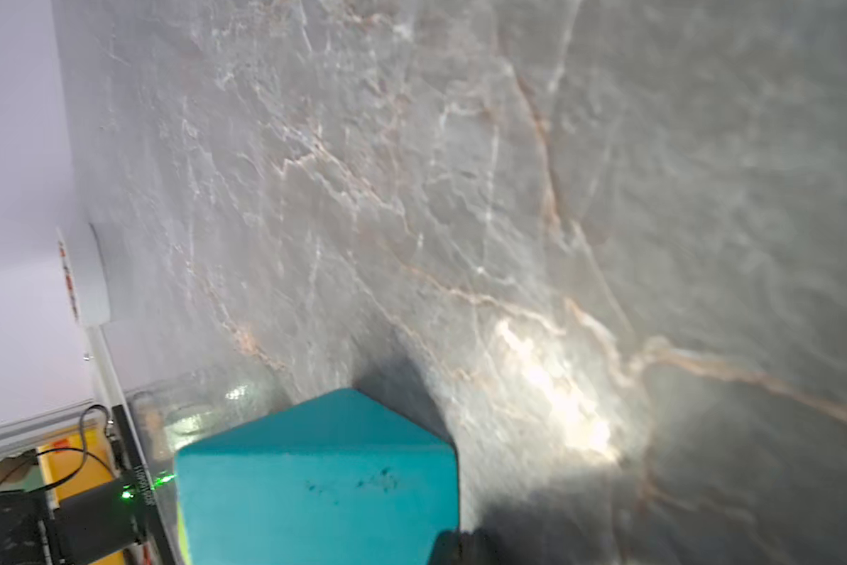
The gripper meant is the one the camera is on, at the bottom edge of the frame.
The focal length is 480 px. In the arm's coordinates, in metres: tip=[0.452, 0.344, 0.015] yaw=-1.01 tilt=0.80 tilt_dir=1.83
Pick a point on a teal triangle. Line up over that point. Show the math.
Teal triangle: at (317, 504)
Spot straight below the gripper: (474, 550)
Error right in the picture ≈ -0.020 m
Error up in the picture ≈ 0.011 m
Picture right, in the arm's axes = (cos(yaw), sin(yaw)) = (cos(-1.01), sin(-1.01)) = (0.532, -0.847)
Picture up, in the arm's axes = (-sin(yaw), cos(yaw)) = (0.847, 0.532)
Move = error right * picture right + error up * picture up = -0.020 * (0.532, -0.847) + 0.011 * (0.847, 0.532) = (-0.001, 0.023) m
New position = tip + move = (0.452, 0.344) + (-0.001, 0.023) = (0.451, 0.367) m
Length of the move = sqrt((-0.001)^2 + 0.023^2) = 0.023 m
Lined up before moving (within 0.02 m)? 0.023 >= 0.02, so no
